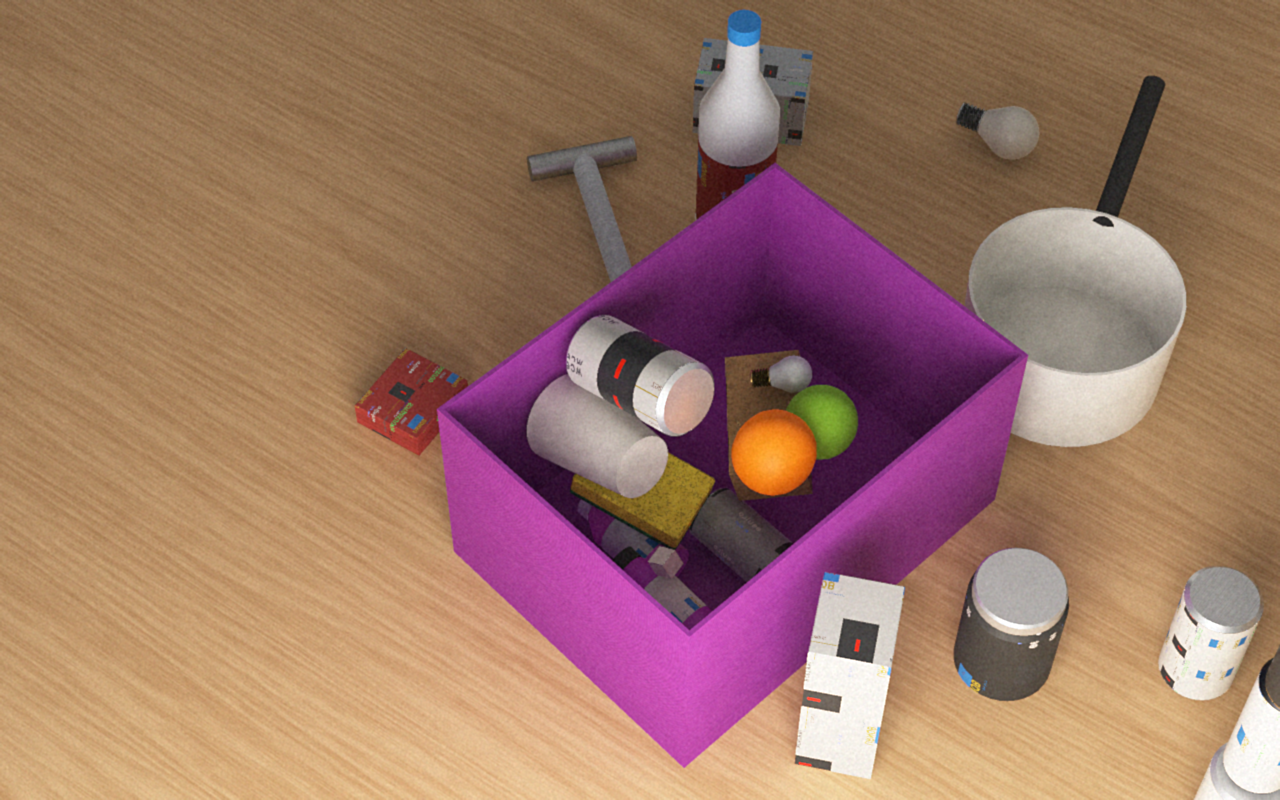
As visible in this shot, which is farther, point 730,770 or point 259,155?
point 259,155

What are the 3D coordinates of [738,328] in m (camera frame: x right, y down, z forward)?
(0.095, -0.069, 2.188)

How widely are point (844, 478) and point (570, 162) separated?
45.8 cm

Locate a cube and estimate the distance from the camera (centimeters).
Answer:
[665,562], 193.1 centimeters

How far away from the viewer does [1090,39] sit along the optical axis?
244.5cm

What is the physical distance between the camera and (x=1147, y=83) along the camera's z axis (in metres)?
2.209

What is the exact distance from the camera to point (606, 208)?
2268mm

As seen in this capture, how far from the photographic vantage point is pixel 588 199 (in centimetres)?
227.8

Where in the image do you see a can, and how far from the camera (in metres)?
(640, 375), 1.879 metres

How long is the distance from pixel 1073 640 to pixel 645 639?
420 millimetres

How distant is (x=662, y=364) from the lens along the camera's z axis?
1875 mm

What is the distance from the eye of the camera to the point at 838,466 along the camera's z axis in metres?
2.109

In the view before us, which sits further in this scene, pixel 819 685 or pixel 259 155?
pixel 259 155

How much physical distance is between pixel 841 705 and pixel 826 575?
10.8cm

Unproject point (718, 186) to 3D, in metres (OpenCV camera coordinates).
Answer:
(0.075, -0.204, 2.163)

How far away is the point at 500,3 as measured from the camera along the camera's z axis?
8.119 feet

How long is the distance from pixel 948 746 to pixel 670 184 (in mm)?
682

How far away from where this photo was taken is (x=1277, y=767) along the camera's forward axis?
174.0cm

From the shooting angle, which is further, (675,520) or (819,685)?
(675,520)
